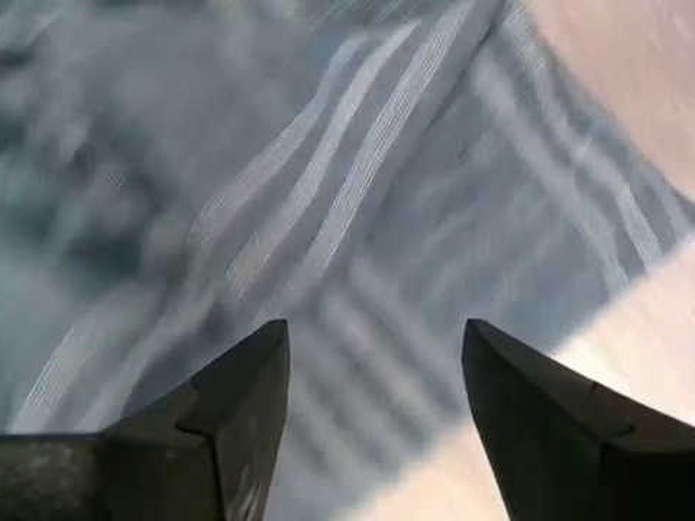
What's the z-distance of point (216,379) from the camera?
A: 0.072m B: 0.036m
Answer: A
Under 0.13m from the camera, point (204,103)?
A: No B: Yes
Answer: A
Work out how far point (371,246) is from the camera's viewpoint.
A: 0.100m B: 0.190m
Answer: B
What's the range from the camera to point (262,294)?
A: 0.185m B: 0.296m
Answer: A
